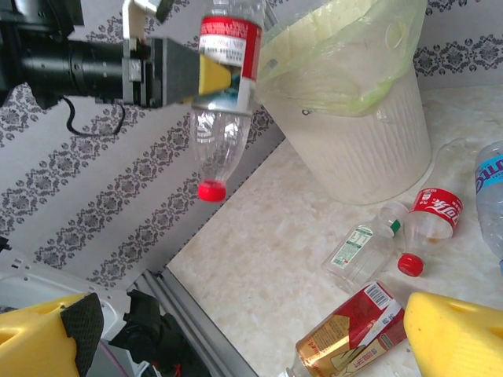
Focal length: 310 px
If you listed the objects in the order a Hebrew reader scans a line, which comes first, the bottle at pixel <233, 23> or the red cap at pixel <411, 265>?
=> the red cap
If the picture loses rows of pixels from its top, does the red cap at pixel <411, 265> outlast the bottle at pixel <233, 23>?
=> yes
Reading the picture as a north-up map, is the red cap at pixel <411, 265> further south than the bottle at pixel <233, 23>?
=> yes
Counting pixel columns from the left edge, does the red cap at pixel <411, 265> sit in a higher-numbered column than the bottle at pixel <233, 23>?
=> yes
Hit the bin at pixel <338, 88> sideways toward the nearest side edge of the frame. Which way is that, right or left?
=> right
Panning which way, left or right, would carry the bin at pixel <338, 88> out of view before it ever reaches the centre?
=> left
